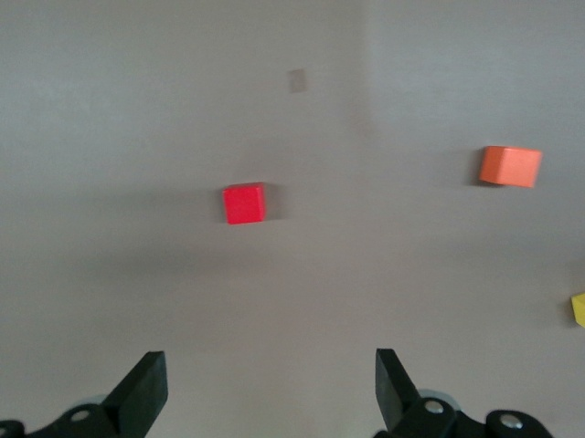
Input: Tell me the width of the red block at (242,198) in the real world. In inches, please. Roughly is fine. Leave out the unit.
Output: 2
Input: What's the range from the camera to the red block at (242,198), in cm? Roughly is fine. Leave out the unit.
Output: 48
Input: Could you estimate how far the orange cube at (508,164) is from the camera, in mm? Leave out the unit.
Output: 466
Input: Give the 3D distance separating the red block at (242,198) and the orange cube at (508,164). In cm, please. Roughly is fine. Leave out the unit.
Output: 36
